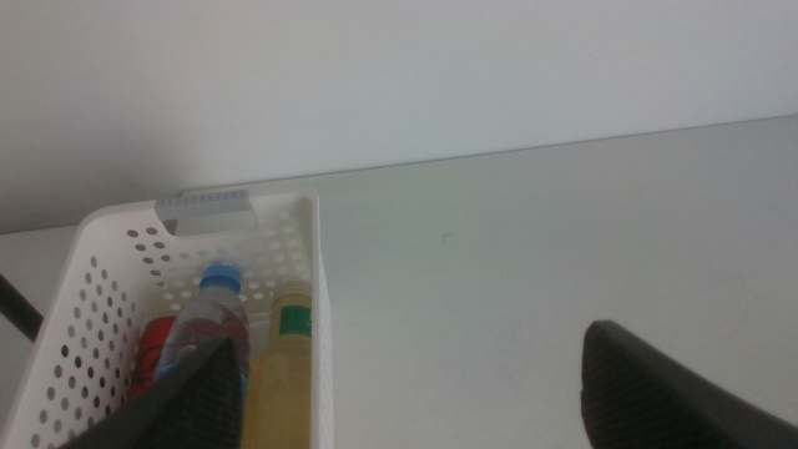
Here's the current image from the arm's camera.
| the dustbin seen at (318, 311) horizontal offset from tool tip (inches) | 2.3 left |
